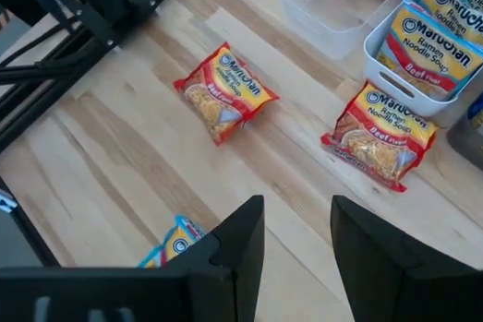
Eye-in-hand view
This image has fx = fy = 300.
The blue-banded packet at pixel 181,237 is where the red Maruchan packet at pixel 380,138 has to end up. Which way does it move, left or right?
Left

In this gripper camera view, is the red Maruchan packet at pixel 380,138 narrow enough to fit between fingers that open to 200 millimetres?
Yes

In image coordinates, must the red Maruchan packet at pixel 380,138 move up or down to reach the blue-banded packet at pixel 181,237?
Down

